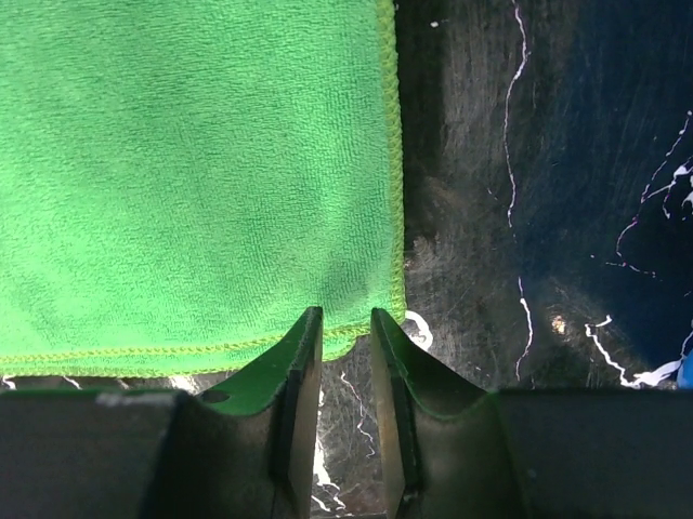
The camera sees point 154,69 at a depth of 12.4 cm.
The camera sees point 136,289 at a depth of 16.1 cm.
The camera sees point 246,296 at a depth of 15.9 cm.
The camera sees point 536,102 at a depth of 13.1 cm.
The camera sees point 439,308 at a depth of 17.0 cm.
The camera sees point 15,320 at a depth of 17.0 cm.
